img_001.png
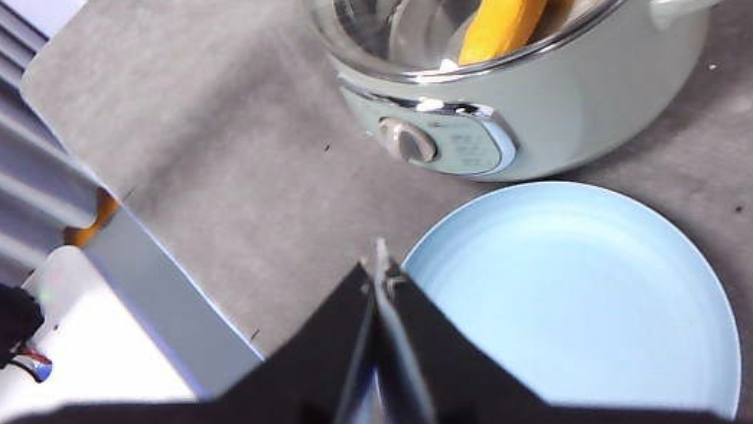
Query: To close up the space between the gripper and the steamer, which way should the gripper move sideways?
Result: Right
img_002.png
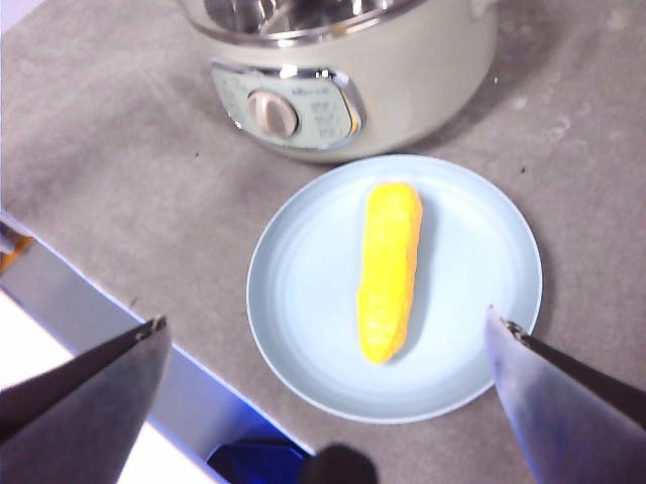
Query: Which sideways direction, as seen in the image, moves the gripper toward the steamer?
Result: Right
